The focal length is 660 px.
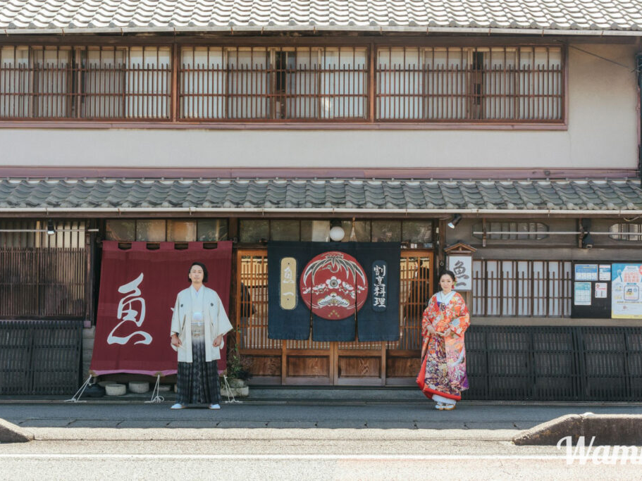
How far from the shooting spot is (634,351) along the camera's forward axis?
1055 cm

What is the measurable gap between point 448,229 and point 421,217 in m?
0.51

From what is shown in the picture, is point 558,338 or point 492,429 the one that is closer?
point 492,429

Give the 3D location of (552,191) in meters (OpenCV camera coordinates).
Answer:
(3.68, -0.78, 10.43)

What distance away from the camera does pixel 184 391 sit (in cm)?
983

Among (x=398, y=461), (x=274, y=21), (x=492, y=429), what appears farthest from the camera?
(x=274, y=21)

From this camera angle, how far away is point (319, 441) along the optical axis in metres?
8.10

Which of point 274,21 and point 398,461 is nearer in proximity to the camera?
point 398,461

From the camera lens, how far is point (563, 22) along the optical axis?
1048 cm

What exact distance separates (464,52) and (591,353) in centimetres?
540

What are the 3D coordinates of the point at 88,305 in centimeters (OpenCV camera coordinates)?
(-383, 108, 1087)

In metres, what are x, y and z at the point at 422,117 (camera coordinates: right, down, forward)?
(1.72, -2.09, 11.13)

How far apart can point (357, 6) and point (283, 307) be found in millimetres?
5231

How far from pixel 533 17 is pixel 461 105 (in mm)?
1757

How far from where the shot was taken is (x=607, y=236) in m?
10.9

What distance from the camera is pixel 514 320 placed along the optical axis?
10.9 m

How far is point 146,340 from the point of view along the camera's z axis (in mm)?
10733

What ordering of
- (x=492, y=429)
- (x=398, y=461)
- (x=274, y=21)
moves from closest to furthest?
(x=398, y=461) → (x=492, y=429) → (x=274, y=21)

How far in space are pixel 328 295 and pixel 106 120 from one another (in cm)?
476

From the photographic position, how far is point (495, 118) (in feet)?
36.4

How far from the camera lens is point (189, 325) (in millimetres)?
9799

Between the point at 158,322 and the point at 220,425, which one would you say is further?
the point at 158,322

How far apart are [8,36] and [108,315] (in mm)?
4980
